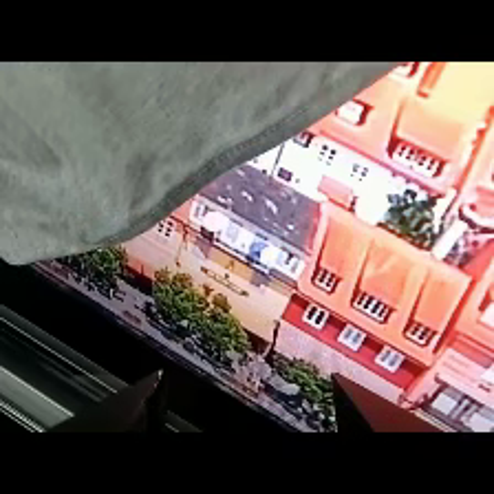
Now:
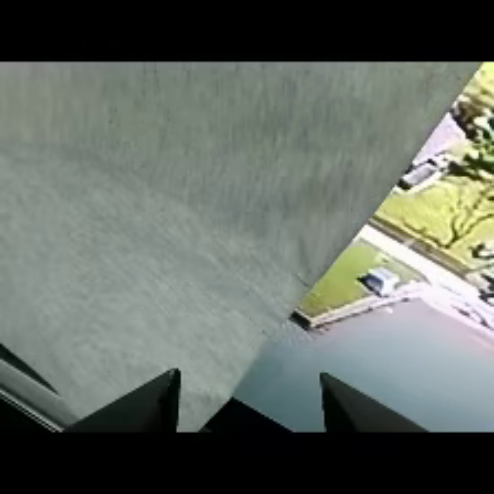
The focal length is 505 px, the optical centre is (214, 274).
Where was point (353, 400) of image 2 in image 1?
on the gripper
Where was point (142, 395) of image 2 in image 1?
on the gripper
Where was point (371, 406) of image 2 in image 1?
on the gripper
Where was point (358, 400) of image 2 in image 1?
on the gripper
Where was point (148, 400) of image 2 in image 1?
on the gripper
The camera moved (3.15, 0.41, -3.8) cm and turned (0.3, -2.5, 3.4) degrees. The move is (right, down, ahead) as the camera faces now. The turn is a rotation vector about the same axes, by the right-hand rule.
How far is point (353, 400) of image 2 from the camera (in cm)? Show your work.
Same point in image 1: it moves with the camera, so can't triangulate
Depth by eye: about 16.0 cm
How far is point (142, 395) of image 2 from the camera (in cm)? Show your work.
Same point in image 1: it moves with the camera, so can't triangulate
Depth by eye: about 16.3 cm
